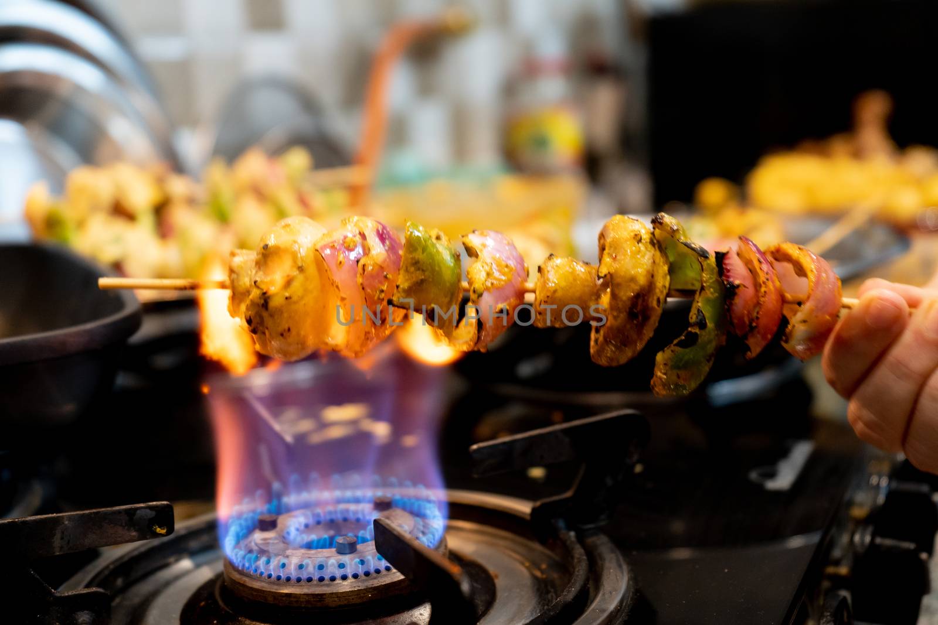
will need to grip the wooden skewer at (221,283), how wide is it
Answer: 0.003 m
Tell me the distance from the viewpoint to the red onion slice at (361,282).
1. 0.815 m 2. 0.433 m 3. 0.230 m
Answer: 2
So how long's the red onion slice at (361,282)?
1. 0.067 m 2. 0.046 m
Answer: 2
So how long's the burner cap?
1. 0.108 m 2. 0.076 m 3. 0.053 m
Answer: 2
